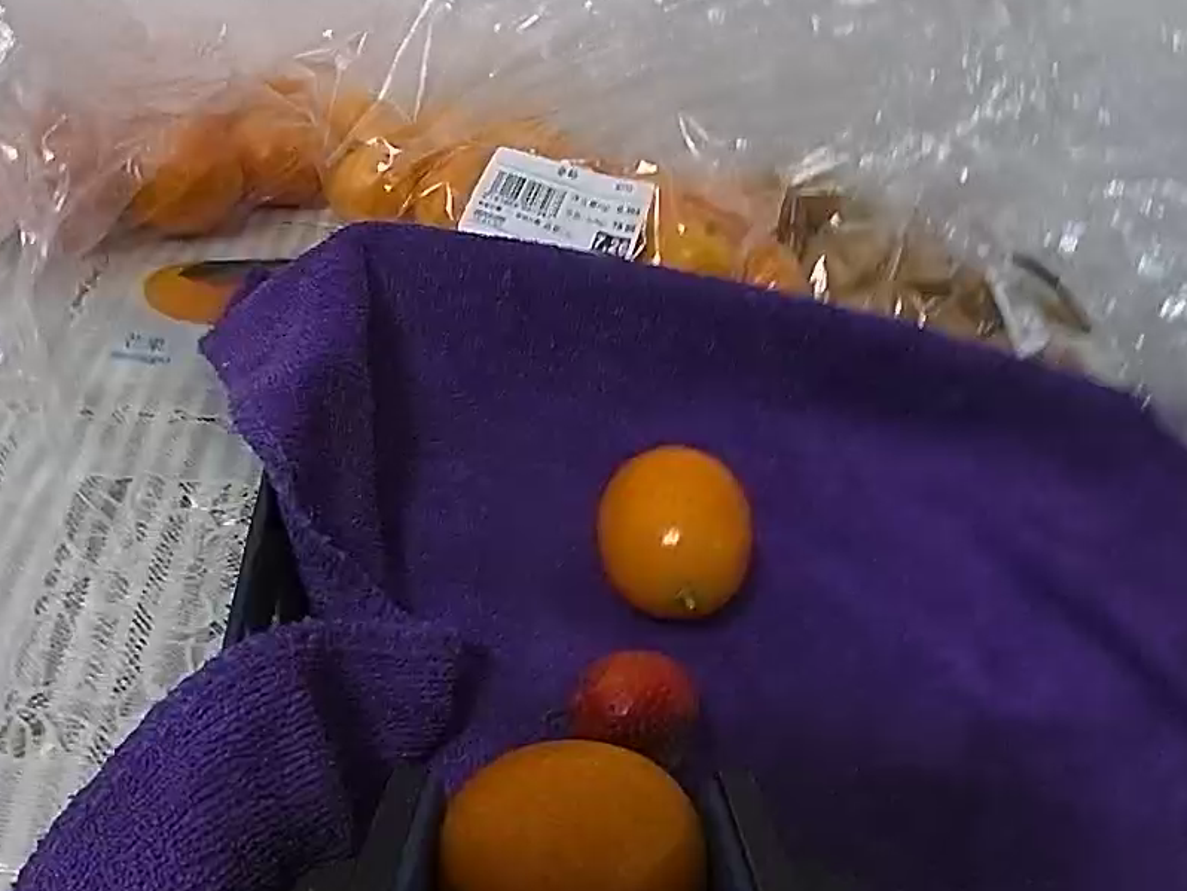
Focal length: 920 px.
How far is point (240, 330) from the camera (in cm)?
20.1
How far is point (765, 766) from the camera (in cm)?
16.8
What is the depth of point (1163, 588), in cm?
25.1
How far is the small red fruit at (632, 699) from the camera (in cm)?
15.7
